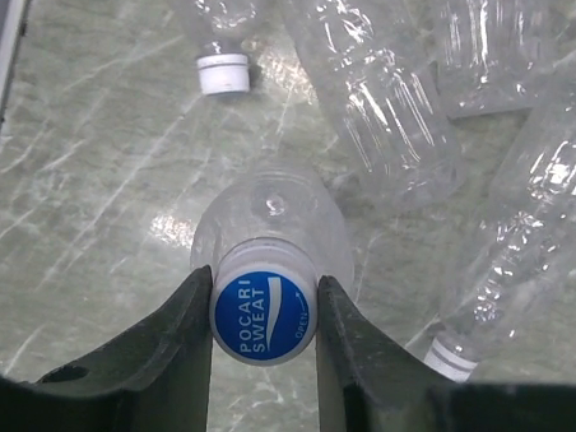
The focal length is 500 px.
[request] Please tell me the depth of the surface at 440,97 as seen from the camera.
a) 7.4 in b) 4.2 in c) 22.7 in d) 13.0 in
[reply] d
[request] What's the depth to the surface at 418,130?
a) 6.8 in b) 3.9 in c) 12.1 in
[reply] c
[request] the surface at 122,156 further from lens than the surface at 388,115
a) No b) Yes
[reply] b
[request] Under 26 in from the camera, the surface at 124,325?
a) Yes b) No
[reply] a
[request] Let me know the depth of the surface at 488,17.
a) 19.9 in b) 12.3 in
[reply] b
